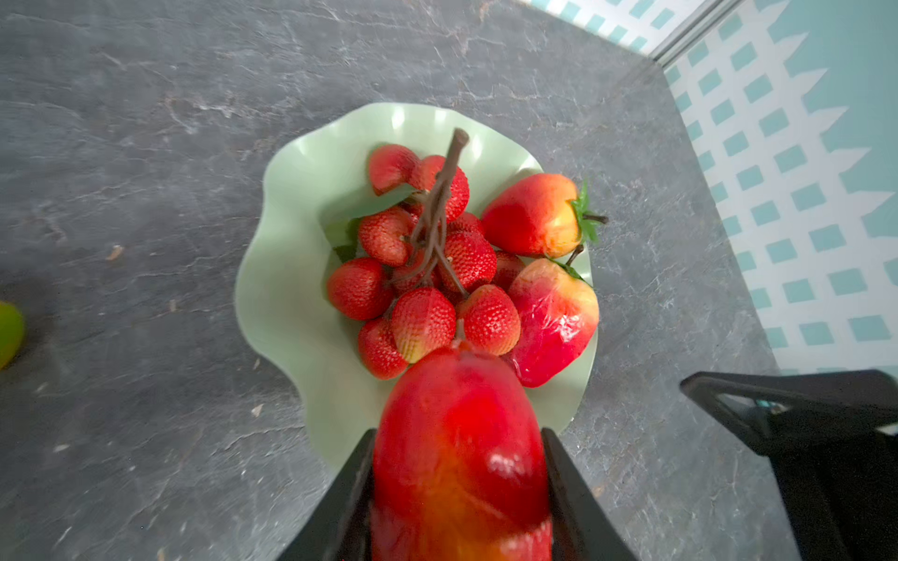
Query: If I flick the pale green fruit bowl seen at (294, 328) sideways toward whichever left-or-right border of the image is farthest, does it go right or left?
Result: Right.
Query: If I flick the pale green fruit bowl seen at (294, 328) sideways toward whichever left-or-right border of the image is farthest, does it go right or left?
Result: Right.
